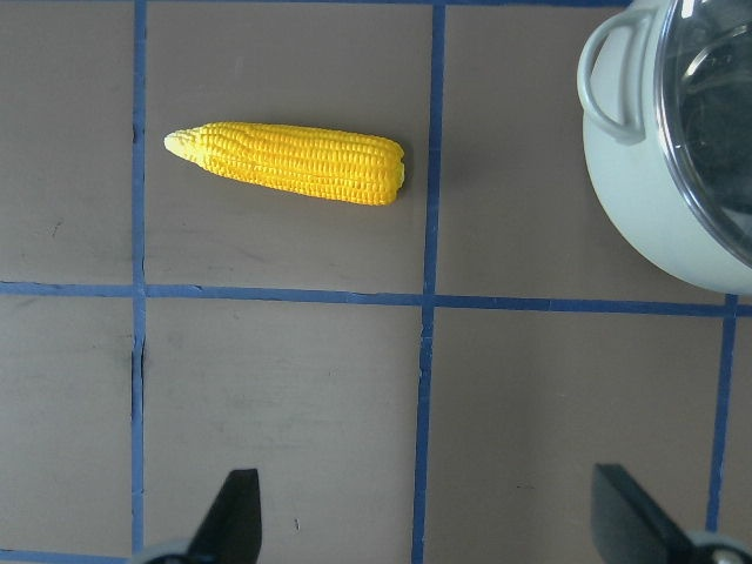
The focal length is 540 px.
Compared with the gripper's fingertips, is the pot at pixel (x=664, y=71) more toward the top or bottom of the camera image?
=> top
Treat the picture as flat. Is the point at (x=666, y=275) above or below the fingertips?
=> above
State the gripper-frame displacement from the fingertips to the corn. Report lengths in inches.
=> left 2.4 inches, then up 4.8 inches, then forward 9.7 inches
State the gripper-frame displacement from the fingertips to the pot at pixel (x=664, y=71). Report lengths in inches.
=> right 5.5 inches, then up 6.2 inches, then forward 5.8 inches
